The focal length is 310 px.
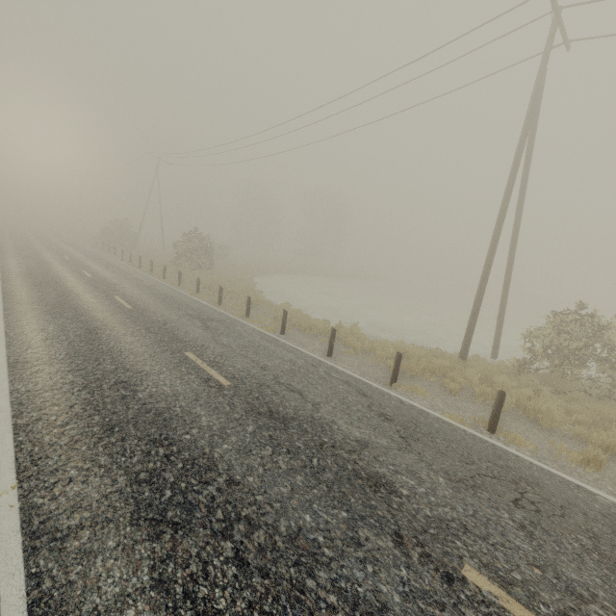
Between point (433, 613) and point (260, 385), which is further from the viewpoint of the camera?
point (260, 385)

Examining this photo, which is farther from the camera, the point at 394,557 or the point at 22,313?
the point at 22,313

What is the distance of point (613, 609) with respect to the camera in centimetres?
330

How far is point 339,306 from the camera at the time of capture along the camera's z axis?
22969 millimetres

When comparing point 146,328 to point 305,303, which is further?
point 305,303

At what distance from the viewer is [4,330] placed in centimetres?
852

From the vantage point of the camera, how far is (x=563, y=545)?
404 cm

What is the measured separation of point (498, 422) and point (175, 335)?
913 cm

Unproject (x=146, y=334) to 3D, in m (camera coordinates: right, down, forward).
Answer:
(-4.95, 0.81, 9.46)

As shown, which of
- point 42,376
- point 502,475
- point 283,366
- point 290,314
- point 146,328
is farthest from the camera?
point 290,314

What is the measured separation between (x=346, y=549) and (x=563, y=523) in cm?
338

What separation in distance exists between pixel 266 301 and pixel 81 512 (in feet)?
48.8

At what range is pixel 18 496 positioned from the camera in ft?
12.3

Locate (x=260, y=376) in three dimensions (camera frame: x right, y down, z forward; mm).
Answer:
(-1190, 1719, 7691)

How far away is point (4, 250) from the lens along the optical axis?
74.2 ft

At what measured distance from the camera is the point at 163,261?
29.6m

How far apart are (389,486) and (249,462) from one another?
2.13 meters

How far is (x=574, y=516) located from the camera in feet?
15.2

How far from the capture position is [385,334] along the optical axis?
53.0ft

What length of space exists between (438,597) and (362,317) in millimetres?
17279

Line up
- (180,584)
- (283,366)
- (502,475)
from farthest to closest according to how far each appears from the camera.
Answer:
1. (283,366)
2. (502,475)
3. (180,584)

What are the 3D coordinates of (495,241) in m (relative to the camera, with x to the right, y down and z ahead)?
(6.75, -2.41, 11.11)
